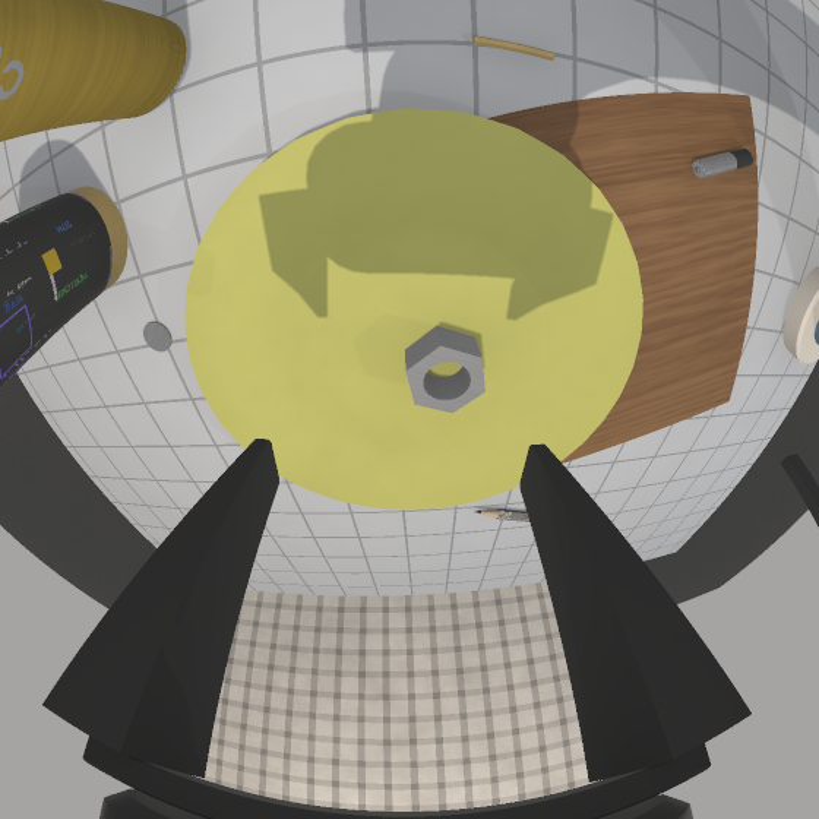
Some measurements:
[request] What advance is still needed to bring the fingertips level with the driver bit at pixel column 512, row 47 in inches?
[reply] 2.6 in
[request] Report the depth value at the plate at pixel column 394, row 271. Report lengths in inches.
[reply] 6.6 in
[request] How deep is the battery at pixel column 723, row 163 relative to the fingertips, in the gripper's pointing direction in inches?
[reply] 2.7 in
